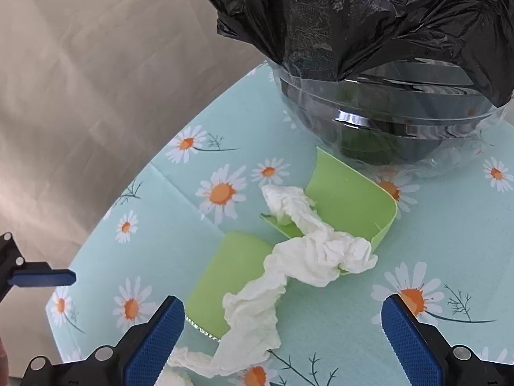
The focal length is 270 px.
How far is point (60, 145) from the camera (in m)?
0.342
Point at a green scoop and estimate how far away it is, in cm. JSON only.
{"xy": [350, 199], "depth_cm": 19.9}
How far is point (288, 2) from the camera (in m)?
0.103
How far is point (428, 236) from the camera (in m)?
0.194
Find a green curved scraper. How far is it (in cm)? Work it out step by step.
Position in the image: (225, 280)
Edges: (199, 328), (254, 235)
Span in pixels = sqrt((254 - 199)^2 + (328 - 235)^2) = 108 px
Physical span ≈ 8.0 cm
Distance from the camera = focal length * physical span / span in pixels = 270 * 8.0 / 108 = 20.0 cm
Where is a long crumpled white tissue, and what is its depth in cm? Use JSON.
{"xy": [276, 285], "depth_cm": 15.6}
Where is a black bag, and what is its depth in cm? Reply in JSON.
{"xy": [388, 26], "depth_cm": 8.6}
